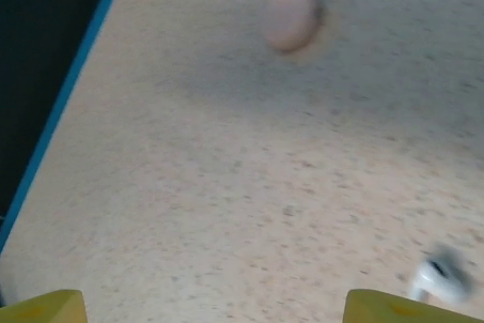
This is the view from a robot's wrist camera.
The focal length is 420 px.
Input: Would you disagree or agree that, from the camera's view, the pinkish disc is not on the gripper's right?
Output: Disagree.
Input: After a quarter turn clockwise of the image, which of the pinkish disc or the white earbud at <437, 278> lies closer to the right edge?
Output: The pinkish disc.
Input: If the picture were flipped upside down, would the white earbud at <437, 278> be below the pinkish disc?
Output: No.
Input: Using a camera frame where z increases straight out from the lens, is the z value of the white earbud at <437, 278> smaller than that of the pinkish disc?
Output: Yes.
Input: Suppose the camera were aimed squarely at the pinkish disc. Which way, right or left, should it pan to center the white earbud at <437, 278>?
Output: Right.
